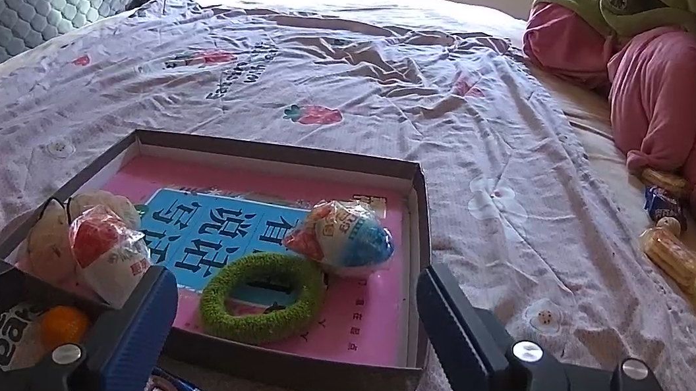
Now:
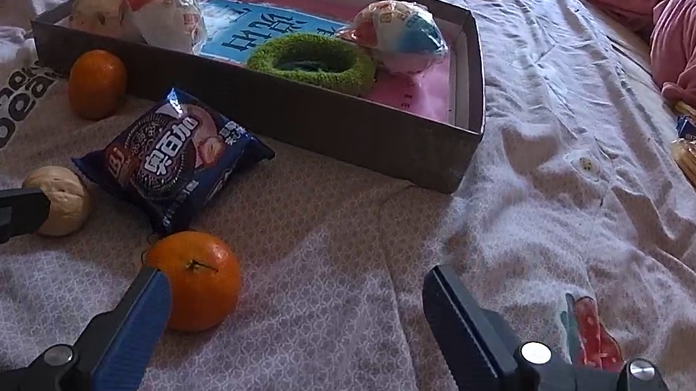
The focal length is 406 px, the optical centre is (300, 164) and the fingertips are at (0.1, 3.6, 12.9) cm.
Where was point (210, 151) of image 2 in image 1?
out of view
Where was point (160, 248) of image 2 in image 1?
out of view
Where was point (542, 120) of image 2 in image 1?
[499, 281]
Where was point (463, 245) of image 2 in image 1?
out of view
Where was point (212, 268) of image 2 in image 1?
out of view
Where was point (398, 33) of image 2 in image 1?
[341, 247]
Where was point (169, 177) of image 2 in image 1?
out of view
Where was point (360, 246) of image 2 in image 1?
out of view
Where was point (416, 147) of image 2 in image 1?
[367, 382]
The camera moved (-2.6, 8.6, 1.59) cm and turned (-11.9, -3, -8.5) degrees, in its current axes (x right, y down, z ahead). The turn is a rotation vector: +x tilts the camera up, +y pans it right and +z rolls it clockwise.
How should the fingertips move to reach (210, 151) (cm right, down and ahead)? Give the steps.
Same point in image 1: out of view, so can't triangulate
Depth by eye ~ 17.4 cm
Right of the camera = (x - centre x) * depth / focal length = (210 - 300) * 17.4 / 406 = -3.9 cm
Down from the camera = (y - centre y) * depth / focal length = (151 - 164) * 17.4 / 406 = -0.6 cm
From the fingertips = (right, down, depth) - fingertips = (-3.9, -0.6, 17.4) - (0.1, 3.6, 12.9) = (-4.0, -4.2, 4.5) cm
Between the fingers? no
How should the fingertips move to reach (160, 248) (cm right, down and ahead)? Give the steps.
Same point in image 1: out of view, so can't triangulate
Depth by eye ~ 13.9 cm
Right of the camera ~ -5.1 cm
Down from the camera ~ 3.0 cm
From the fingertips = (right, down, depth) - fingertips = (-5.1, 3.0, 13.9) - (0.1, 3.6, 12.9) = (-5.2, -0.6, 1.0) cm
Between the fingers? no
